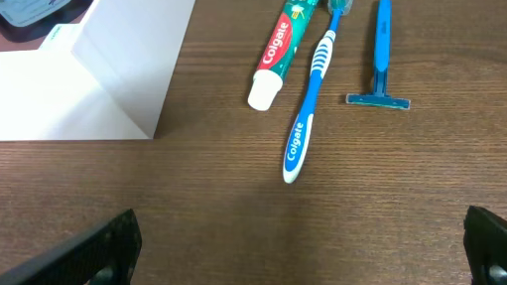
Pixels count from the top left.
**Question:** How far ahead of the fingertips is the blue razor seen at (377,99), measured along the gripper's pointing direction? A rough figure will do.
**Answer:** ~5in.

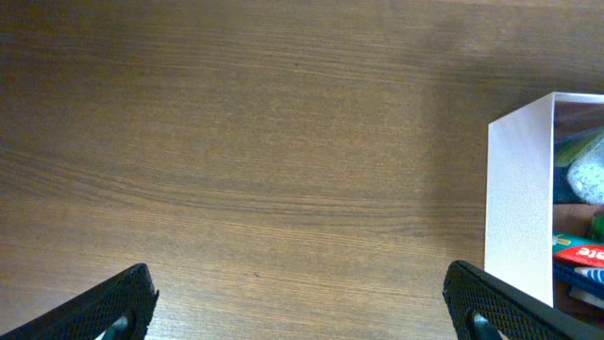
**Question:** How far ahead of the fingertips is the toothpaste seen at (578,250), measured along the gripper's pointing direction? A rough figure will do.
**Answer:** ~6in.

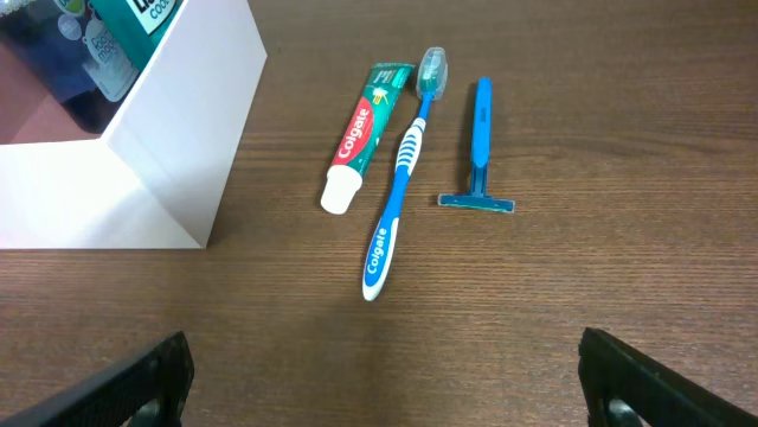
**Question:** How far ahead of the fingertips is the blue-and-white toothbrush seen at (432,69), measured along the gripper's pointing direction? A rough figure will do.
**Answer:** ~9in.

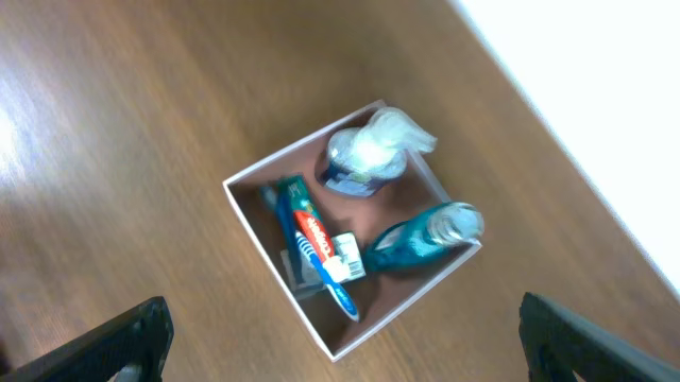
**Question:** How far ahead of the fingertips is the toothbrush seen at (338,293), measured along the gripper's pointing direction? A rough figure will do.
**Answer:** ~8in.

